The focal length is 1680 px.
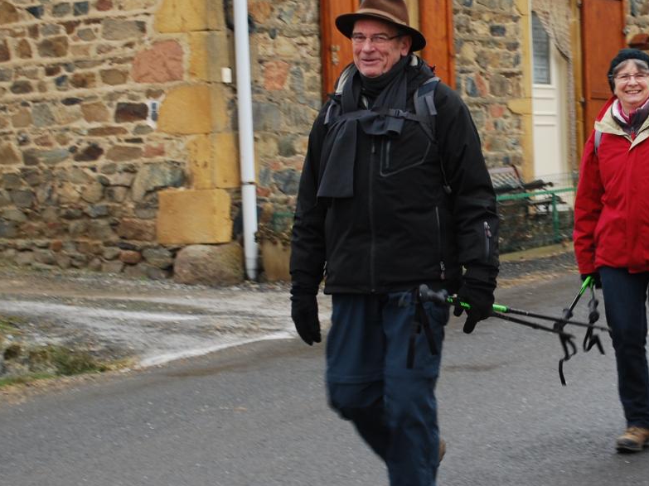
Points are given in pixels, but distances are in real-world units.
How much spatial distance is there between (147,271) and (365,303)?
9.02 m

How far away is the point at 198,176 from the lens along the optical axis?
14109mm

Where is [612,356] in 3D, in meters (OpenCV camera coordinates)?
(1.65, 0.65, 9.57)

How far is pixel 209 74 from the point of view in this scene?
551 inches

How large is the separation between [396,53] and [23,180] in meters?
9.90

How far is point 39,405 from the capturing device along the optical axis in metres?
9.07

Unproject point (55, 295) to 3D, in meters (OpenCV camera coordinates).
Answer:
(-2.01, 0.40, 12.90)

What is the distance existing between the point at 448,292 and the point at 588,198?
6.17ft

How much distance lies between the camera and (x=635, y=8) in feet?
62.5

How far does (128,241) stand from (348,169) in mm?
9107

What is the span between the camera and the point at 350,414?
572 centimetres

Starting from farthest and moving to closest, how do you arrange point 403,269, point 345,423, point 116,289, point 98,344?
point 116,289 → point 98,344 → point 345,423 → point 403,269

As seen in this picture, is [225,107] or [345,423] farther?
[225,107]

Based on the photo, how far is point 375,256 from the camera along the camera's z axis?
5629mm

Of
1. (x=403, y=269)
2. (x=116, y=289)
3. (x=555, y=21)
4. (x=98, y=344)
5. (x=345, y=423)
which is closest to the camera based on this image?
(x=403, y=269)

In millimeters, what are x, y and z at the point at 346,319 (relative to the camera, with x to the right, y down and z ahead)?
(73, 260, 5698)

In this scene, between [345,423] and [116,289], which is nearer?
[345,423]

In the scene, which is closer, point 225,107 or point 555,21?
point 225,107

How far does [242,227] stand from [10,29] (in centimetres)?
290

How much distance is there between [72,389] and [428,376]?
4344 mm

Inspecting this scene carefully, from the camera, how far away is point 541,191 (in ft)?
56.0

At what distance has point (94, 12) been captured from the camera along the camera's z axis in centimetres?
1458

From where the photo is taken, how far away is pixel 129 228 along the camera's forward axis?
47.8 feet
